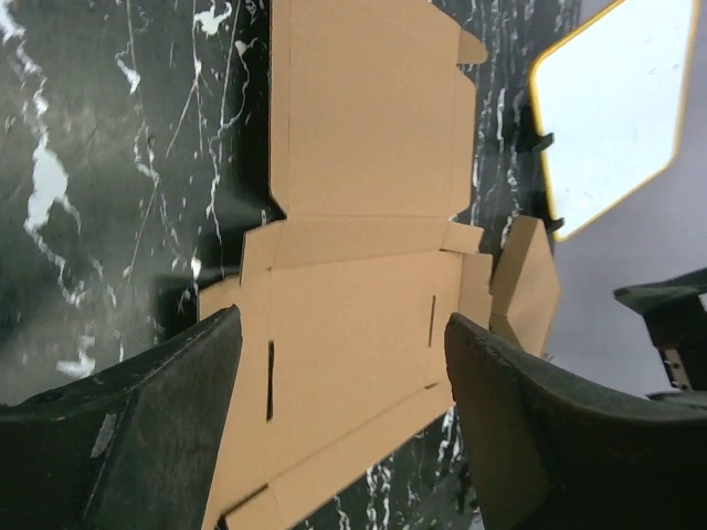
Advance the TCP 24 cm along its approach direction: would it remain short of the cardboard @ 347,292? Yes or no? No.
